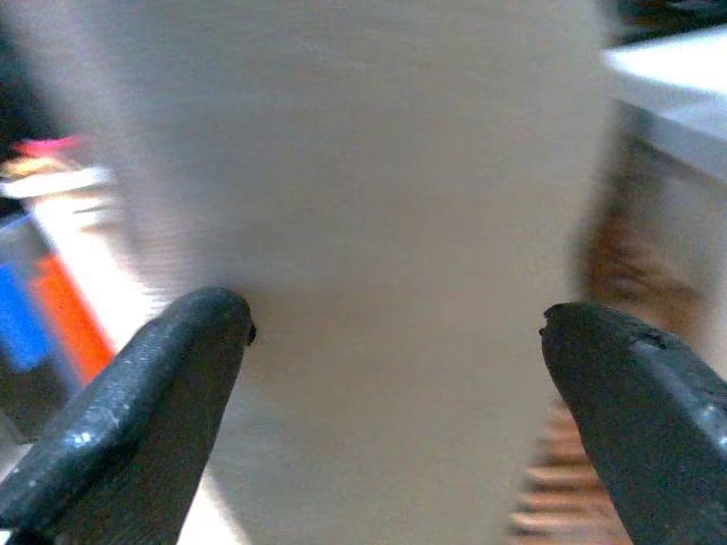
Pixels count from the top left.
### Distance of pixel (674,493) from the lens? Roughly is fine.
About 7 cm

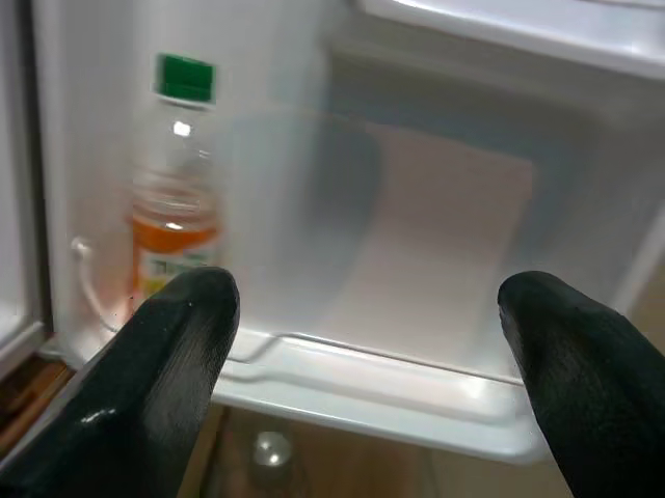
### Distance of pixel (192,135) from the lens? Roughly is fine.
About 23 cm

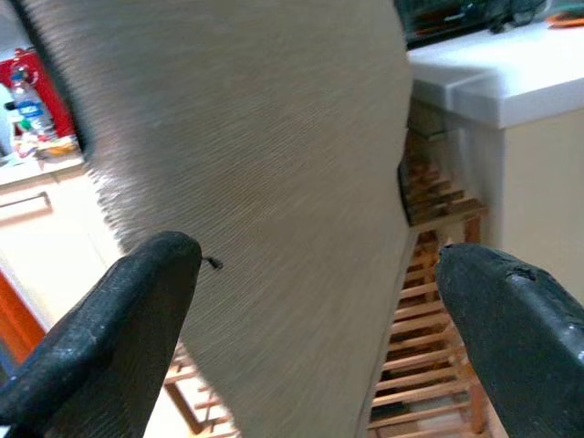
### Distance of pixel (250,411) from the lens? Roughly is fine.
About 20 cm

